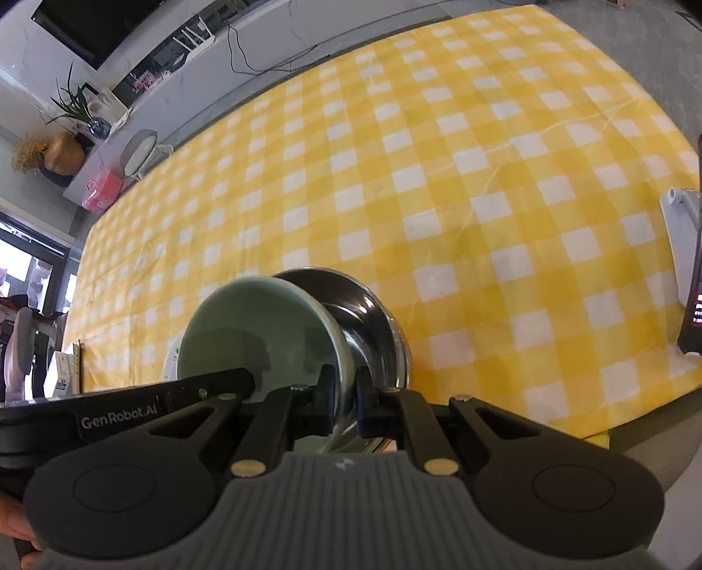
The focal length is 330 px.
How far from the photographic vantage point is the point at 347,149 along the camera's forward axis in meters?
0.358

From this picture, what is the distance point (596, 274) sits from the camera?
20.6 centimetres

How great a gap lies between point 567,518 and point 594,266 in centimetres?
24.4

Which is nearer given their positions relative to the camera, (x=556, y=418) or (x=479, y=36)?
(x=556, y=418)

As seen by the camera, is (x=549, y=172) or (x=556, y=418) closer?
(x=556, y=418)

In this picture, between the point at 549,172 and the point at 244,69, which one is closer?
the point at 549,172

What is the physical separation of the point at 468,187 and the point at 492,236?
0.187ft

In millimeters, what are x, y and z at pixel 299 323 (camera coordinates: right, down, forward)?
(-23, 14, 162)

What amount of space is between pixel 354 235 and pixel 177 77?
1.773 meters

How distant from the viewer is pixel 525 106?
0.278 metres

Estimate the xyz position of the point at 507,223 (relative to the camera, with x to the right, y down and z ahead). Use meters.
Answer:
(0.138, -0.061, 0.252)

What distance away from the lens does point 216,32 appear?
4.146 feet

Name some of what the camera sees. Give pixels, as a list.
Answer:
- steel bowl [373,316]

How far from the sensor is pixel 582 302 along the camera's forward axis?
20.6 cm

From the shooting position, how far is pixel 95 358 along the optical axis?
47.5 centimetres

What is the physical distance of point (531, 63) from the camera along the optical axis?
11.48 inches

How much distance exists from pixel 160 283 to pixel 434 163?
40.4 cm

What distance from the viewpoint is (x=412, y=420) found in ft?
0.256
